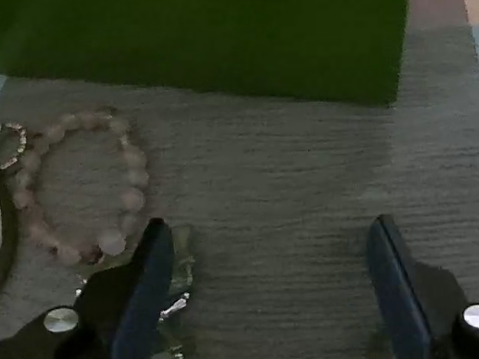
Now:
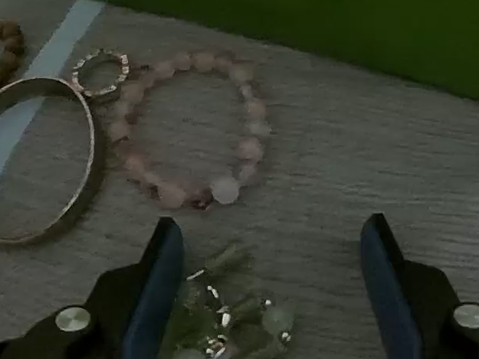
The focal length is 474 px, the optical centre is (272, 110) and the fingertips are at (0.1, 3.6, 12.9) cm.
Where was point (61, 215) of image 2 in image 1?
out of view
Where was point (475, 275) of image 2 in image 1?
[357, 293]
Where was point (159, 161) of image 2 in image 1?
[58, 224]
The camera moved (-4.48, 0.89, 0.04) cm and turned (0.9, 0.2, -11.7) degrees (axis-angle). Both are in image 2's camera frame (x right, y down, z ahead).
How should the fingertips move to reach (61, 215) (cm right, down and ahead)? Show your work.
Same point in image 1: out of view, so can't triangulate
Depth by eye ≈ 12.9 cm
Right of the camera ≈ -6.3 cm
Down from the camera ≈ 3.1 cm
From the fingertips = (right, down, depth) - fingertips = (-6.3, 3.1, 12.9) - (0.1, 3.6, 12.9) = (-6.4, -0.5, 0.0) cm
Is that point where the fingertips would close? no
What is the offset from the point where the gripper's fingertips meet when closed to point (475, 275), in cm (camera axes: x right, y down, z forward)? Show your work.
Same point in image 1: (357, 293)
Lens distortion: too large to triangulate
Depth by eye ≈ 12.0 cm
Right of the camera ≈ 5.8 cm
Down from the camera ≈ 4.7 cm
From the fingertips = (right, down, depth) - fingertips = (5.8, 4.7, 12.0) - (0.1, 3.6, 12.9) = (5.7, 1.1, -0.9) cm
Is that point where the fingertips would close? no
